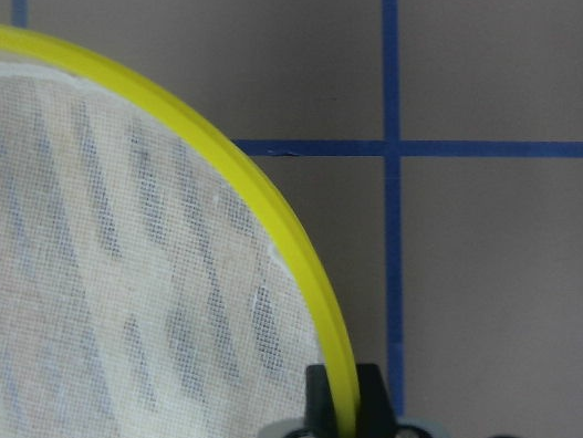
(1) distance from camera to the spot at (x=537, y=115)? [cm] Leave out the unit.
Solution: 30.9
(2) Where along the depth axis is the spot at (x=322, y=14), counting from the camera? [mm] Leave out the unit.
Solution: 317
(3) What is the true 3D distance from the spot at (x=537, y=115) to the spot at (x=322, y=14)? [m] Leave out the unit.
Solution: 0.147
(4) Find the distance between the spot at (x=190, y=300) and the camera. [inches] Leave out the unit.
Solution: 6.8
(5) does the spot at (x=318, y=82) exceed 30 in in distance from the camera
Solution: No.
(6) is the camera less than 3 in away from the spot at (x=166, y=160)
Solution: No.
